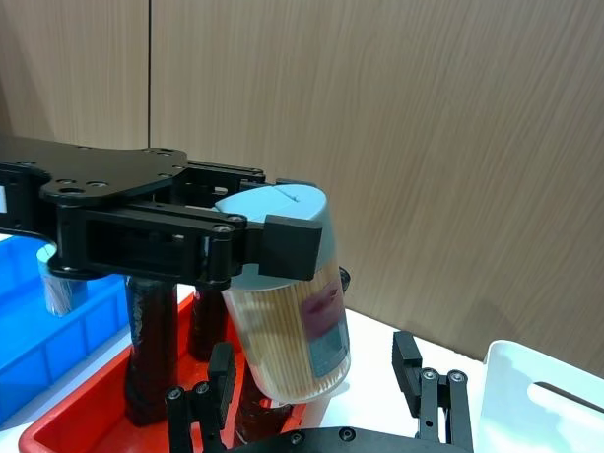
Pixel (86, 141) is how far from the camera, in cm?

approximately 70.9 centimeters

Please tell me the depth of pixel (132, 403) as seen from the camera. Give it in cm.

approximately 36.0 centimeters

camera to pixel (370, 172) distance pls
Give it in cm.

approximately 52.3 centimeters

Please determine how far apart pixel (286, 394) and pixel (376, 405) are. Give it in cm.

approximately 32.9 centimeters

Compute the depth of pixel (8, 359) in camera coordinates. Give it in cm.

approximately 33.6 centimeters

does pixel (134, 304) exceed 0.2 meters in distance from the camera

yes

